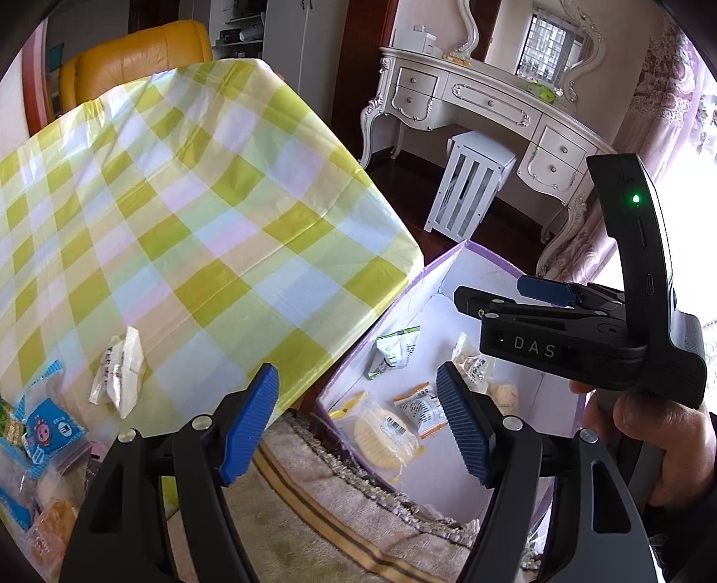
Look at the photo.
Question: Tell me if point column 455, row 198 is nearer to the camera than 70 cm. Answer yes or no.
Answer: No

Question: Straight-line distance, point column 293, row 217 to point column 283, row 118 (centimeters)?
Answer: 12.5 cm

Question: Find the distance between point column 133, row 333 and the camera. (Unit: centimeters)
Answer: 14.8 cm

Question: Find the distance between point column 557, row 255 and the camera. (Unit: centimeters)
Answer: 107.7 cm

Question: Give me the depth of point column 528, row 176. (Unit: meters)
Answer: 0.991 m

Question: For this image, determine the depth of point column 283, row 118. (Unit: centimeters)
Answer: 27.5 cm

